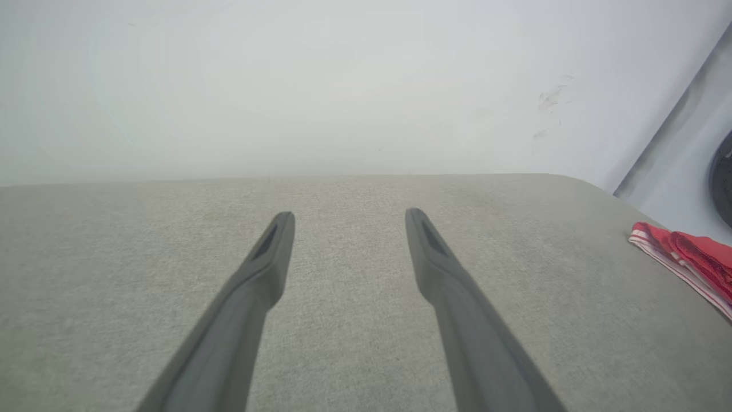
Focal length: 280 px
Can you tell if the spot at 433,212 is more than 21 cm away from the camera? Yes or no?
Yes
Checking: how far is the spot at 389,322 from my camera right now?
Approximately 21.2 cm
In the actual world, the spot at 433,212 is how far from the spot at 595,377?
Approximately 21.0 cm
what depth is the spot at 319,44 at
Approximately 47.3 cm
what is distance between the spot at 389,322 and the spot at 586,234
Approximately 31.6 cm
